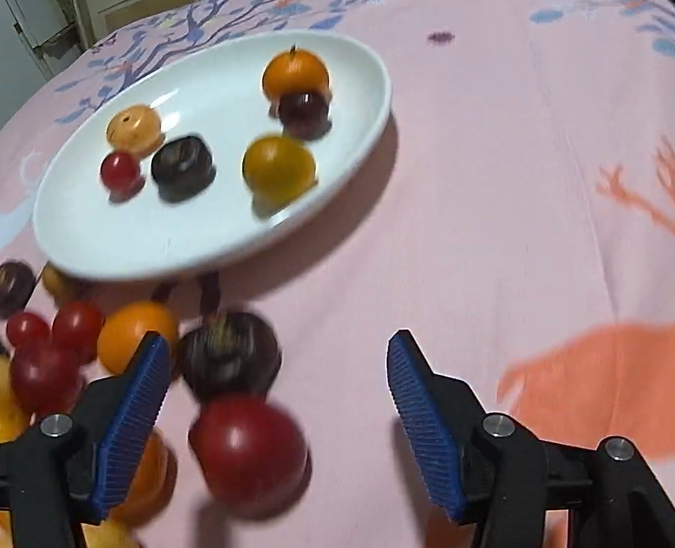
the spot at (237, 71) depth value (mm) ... 340
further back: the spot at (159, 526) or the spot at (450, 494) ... spot at (159, 526)
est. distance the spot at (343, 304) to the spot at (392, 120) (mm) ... 142
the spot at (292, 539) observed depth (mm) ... 136
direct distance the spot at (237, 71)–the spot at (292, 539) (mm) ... 343
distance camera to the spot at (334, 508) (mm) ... 142
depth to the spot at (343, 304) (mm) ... 197
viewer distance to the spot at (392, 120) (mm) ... 275
